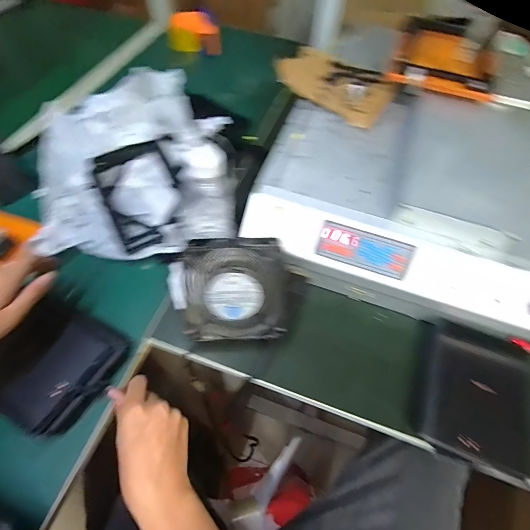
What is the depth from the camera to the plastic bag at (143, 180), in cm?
50.5
